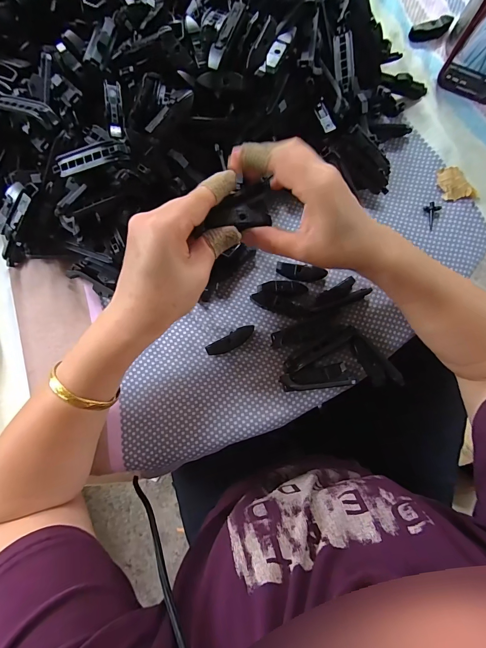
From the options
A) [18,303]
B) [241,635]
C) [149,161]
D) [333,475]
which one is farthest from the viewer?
[333,475]

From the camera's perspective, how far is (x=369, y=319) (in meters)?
0.324

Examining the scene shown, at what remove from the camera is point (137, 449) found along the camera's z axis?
30.1cm

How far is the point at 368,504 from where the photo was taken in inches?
10.59

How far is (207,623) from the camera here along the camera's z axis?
7.72 inches

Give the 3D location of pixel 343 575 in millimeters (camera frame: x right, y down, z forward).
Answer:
(68, 170, 212)

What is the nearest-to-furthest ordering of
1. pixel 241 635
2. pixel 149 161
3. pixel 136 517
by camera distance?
pixel 241 635 → pixel 149 161 → pixel 136 517

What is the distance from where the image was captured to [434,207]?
0.341 meters

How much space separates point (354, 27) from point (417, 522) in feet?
1.521

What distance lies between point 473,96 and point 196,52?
332 millimetres

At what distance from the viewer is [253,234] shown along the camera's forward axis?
0.801ft

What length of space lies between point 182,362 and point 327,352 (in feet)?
0.470

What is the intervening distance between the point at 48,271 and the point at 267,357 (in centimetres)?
24.9

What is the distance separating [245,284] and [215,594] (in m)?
0.257

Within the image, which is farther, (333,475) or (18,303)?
(333,475)

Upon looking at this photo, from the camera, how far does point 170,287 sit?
0.702ft

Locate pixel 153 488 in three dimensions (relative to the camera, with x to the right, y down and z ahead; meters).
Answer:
(-0.302, 0.551, 1.049)

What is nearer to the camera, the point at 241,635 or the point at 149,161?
the point at 241,635

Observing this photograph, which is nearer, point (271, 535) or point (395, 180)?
point (271, 535)

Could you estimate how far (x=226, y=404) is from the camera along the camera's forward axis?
30.9cm

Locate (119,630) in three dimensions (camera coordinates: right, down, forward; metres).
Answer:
(-0.074, 0.182, 0.187)

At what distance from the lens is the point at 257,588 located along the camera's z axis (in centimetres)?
21.2

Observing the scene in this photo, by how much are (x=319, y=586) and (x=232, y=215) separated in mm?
267
